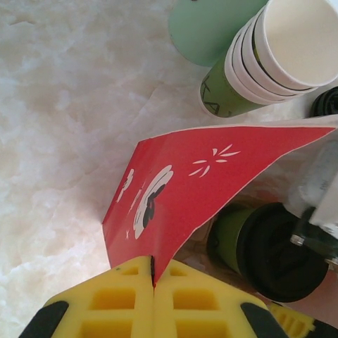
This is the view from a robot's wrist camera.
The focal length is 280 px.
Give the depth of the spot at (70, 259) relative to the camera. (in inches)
12.2
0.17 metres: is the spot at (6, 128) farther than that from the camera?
yes
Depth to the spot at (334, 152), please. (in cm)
14.4
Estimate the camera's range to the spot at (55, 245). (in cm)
30.7
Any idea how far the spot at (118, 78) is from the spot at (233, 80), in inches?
5.8
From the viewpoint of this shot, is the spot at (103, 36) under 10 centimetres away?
no
